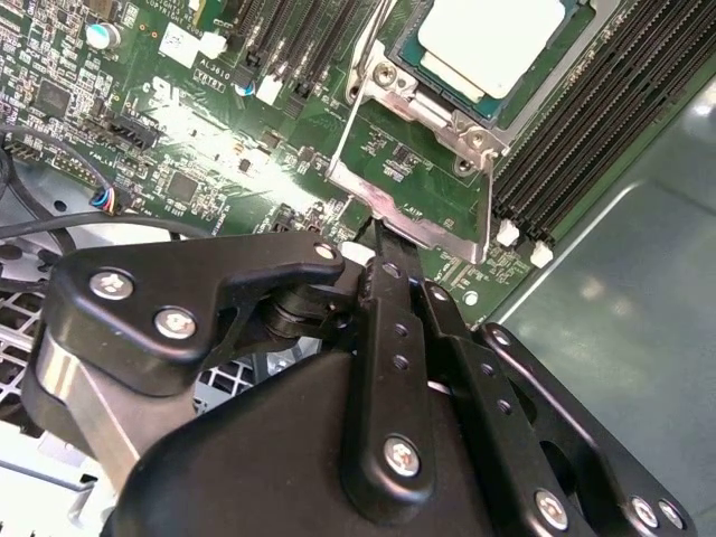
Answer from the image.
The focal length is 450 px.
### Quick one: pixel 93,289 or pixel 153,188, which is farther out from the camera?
Pixel 153,188, it's more distant.

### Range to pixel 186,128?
Roughly 18.3 centimetres.

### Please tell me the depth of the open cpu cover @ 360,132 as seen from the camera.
Its depth is about 18.6 centimetres.

